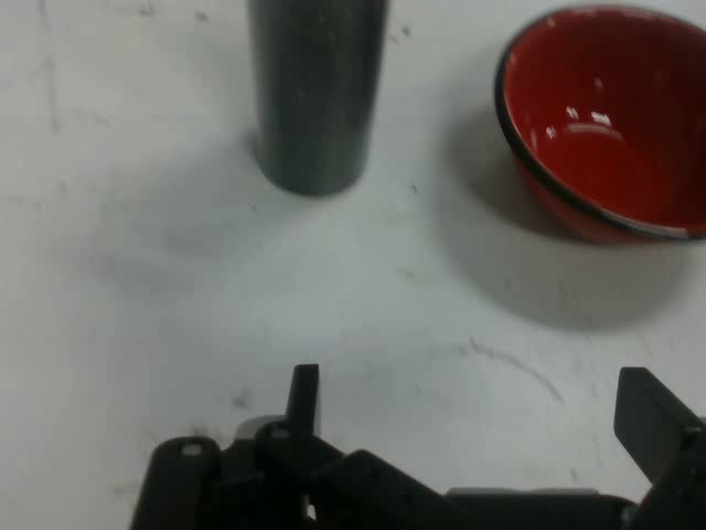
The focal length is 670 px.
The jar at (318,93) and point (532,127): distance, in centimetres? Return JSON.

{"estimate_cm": 15.0}

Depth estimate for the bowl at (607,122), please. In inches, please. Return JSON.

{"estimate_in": 16.0}

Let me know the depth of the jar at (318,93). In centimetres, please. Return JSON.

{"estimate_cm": 30.3}

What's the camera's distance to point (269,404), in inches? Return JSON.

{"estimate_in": 12.3}

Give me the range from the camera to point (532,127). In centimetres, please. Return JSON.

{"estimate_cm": 39.2}

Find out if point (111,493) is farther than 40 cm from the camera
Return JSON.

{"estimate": false}

